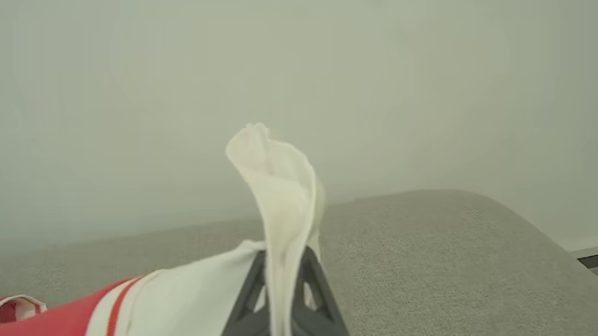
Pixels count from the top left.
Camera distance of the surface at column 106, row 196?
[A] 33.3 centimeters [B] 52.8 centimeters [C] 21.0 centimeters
B
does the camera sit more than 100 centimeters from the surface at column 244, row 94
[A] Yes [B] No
B
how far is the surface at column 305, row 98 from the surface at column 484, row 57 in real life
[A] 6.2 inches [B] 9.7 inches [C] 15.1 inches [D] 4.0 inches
B
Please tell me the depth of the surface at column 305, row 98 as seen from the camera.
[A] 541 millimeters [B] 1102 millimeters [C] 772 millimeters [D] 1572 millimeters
A
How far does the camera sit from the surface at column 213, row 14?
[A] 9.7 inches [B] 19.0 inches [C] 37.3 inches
B
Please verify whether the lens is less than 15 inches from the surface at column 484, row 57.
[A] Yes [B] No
B
